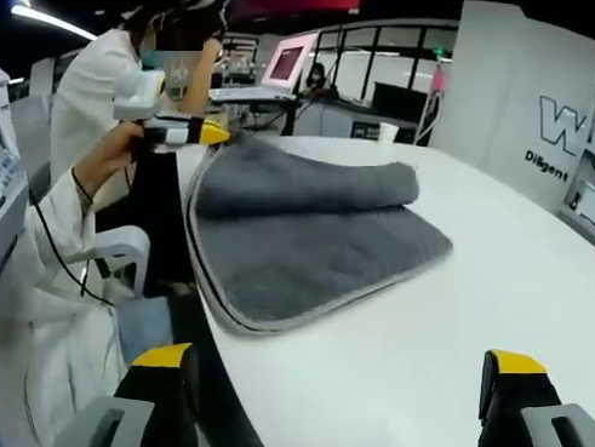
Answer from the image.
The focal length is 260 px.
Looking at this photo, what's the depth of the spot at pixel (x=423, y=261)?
~28.6 cm

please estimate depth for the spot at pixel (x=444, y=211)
~45.1 cm

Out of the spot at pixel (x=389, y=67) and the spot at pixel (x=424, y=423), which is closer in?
the spot at pixel (x=424, y=423)

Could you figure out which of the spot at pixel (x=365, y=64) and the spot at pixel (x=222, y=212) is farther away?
the spot at pixel (x=365, y=64)

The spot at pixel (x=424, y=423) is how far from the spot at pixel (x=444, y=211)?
~42.3 cm

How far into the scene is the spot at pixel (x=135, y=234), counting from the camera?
~41.6 cm

